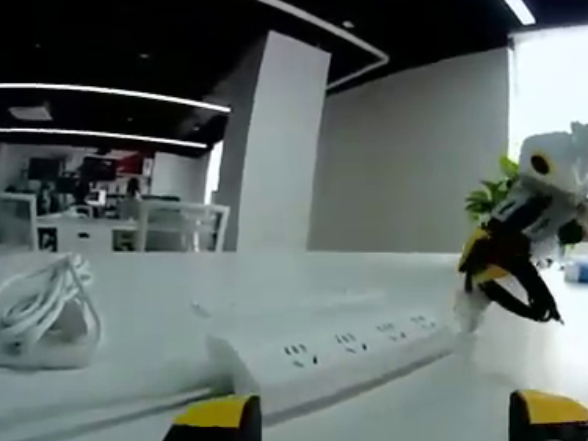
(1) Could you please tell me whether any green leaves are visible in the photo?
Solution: Yes, there are green leaves on the right side of the photo.
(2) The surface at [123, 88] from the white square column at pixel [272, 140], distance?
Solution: My estimate is 2.88 m.
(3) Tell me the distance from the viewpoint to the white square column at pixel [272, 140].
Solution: 2.73 m or so.
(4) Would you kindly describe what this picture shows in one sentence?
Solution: A white power strip and a coiled white cable lie on a white table, with a robotic arm on the right and an office-like room with a dark ceiling behind.
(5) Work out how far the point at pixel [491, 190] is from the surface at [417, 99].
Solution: Approximately 2.17 m.
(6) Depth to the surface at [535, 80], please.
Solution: Approximately 1.89 m.
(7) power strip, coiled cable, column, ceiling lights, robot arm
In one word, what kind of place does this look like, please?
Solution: Office
